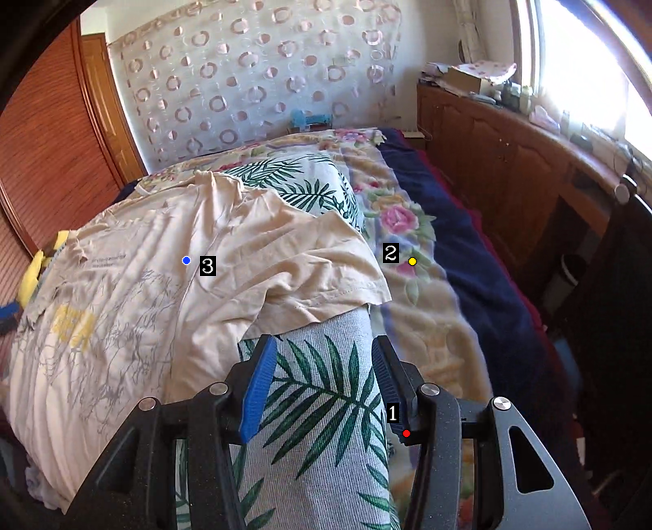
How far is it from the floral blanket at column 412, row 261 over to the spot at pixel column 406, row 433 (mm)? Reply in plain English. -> The actual distance between the floral blanket at column 412, row 261 and the spot at pixel column 406, row 433 is close to 486 mm.
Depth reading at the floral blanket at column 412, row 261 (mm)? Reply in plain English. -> The floral blanket at column 412, row 261 appears at a camera distance of 513 mm.
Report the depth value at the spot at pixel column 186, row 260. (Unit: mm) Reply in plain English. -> From where the picture was taken, the spot at pixel column 186, row 260 is about 207 mm away.
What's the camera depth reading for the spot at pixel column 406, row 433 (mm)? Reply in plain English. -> The spot at pixel column 406, row 433 has a depth from the camera of 62 mm.
